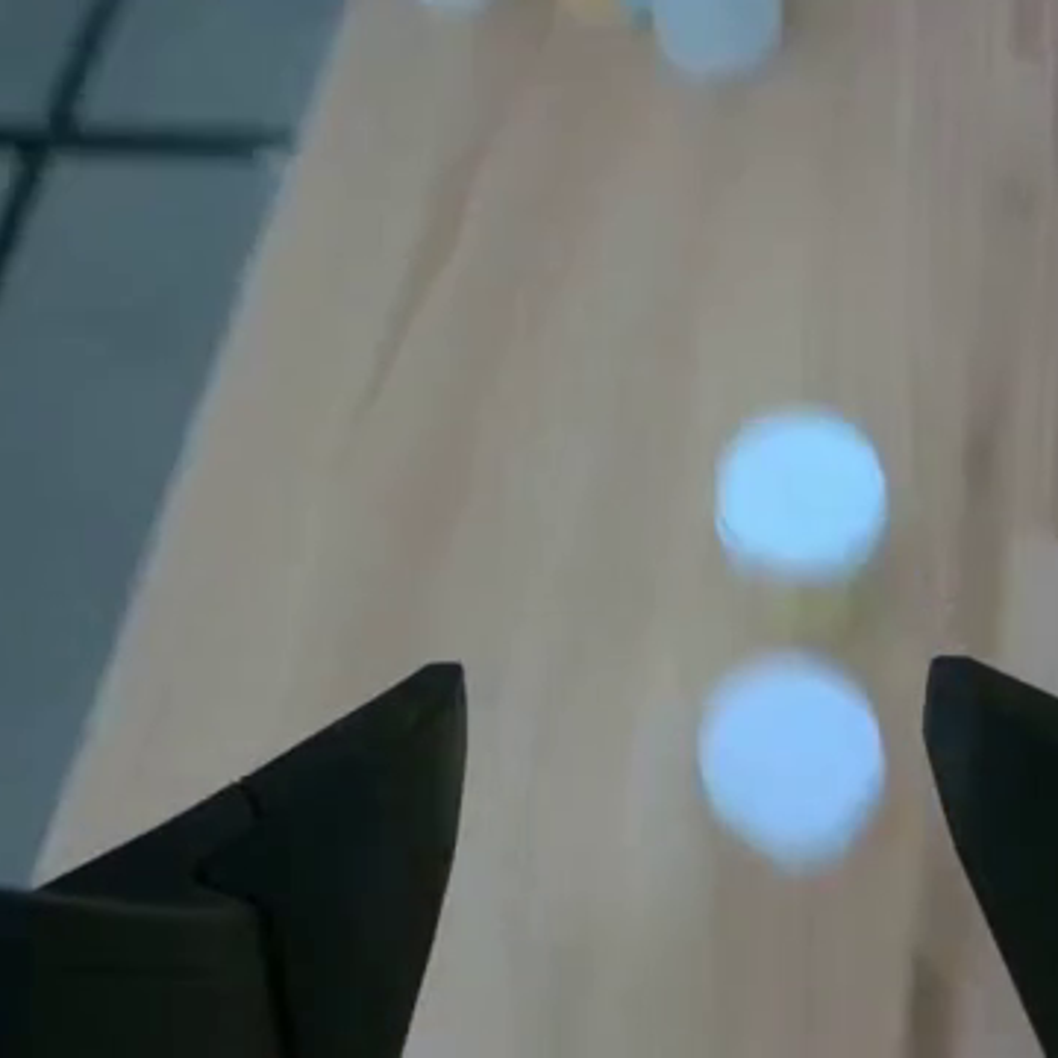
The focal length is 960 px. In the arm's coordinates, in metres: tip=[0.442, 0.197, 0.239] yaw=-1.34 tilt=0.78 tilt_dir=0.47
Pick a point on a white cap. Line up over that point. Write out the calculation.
White cap: at (789, 724)
Going straight down, the gripper lands at: (724, 751)
Offset right in the image: about 0.009 m
Offset up in the image: about 0.003 m
Image right, in the arm's axes = (cos(yaw), sin(yaw)) = (cos(-1.34), sin(-1.34)) = (0.229, -0.973)
Image up, in the arm's axes = (-sin(yaw), cos(yaw)) = (0.973, 0.229)
Move = offset right * image right + offset up * image up = 0.009 * (0.229, -0.973) + 0.003 * (0.973, 0.229) = (0.005, -0.008) m
Goal = tip + move = (0.442, 0.197) + (0.005, -0.008) = (0.447, 0.189) m
Distance to move = sqrt(0.005^2 + (-0.008)^2) = 0.009 m
Lined up already (within 0.02 m)? 0.009 < 0.02, so yes
